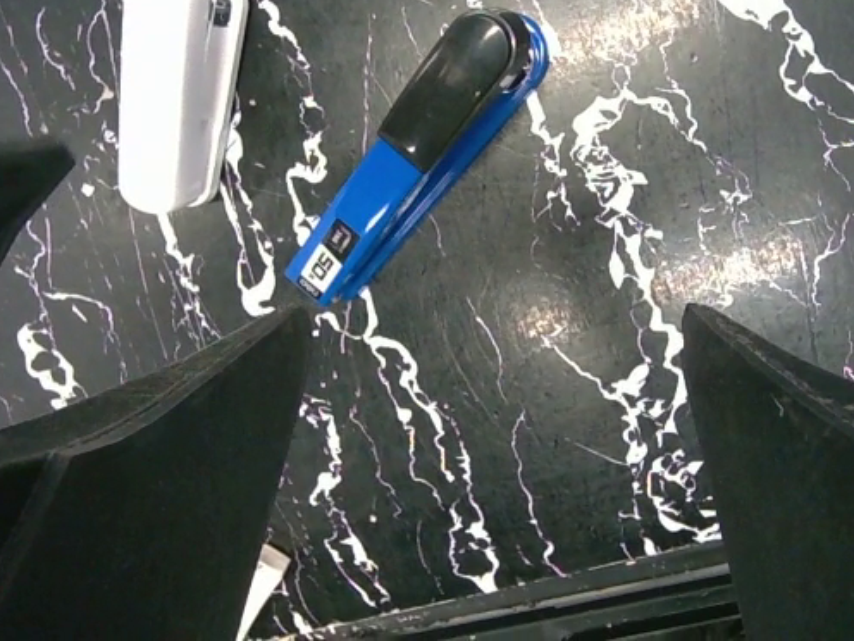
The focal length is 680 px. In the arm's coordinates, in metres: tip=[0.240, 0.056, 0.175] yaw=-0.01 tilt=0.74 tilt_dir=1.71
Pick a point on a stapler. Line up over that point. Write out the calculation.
Stapler: at (420, 171)
Where the gripper would land: (546, 231)
Gap right in the image ≈ -0.045 m
Gap up in the image ≈ 0.029 m
Image right, in the arm's axes = (cos(yaw), sin(yaw)) = (cos(-0.01), sin(-0.01)) = (1.000, -0.010)
Image up, in the arm's axes = (-sin(yaw), cos(yaw)) = (0.010, 1.000)
Move = gap right * image right + gap up * image up = -0.045 * (1.000, -0.010) + 0.029 * (0.010, 1.000) = (-0.045, 0.029) m
New position = tip + move = (0.240, 0.056) + (-0.045, 0.029) = (0.195, 0.085) m
Distance to move = sqrt((-0.045)^2 + 0.029^2) = 0.054 m
Lined up before moving (within 0.02 m)? 0.054 >= 0.02, so no
